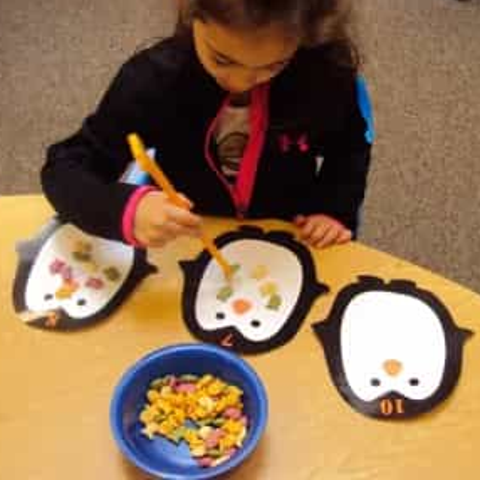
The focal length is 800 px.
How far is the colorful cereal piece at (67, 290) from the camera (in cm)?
74.3
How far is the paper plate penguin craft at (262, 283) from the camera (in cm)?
75.4
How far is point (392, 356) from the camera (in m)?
0.72
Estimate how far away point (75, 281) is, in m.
0.76
